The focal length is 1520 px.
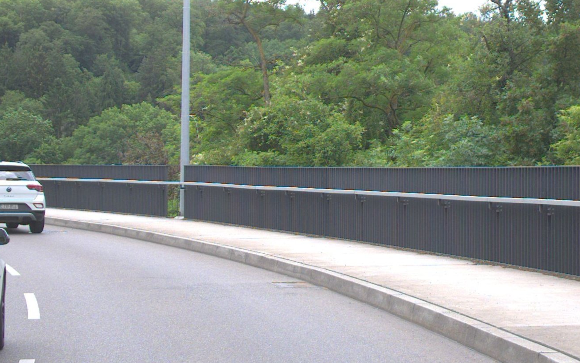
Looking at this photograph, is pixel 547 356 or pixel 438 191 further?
pixel 438 191

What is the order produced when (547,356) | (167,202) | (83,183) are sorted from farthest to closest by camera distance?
(83,183) > (167,202) > (547,356)

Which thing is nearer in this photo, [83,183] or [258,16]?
[83,183]

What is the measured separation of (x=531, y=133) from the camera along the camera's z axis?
84.3 ft

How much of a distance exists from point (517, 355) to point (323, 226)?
1777cm

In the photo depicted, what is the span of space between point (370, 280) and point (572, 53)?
10.5m

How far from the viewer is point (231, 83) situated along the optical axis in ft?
162

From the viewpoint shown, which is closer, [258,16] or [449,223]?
[449,223]

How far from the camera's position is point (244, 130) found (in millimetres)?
46851

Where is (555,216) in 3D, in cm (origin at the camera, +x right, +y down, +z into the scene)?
(329, 43, 1878)

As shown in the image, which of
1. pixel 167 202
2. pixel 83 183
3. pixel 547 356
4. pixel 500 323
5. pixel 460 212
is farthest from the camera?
pixel 83 183

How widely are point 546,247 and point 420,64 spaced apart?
1982cm

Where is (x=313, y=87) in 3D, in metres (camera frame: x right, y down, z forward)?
(0.59, -2.34, 37.97)

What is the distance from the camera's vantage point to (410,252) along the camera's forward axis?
76.5 feet

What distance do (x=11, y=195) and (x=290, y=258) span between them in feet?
37.4

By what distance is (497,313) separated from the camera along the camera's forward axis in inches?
543

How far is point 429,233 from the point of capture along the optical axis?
77.9ft

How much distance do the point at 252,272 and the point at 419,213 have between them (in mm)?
3825

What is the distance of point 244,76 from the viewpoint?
48993 mm

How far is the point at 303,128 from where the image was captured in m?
37.4

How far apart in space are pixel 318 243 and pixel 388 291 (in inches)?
386

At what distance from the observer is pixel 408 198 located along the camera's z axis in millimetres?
24754

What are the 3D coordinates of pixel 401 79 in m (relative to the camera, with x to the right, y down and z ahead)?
(2.77, -2.52, 37.59)
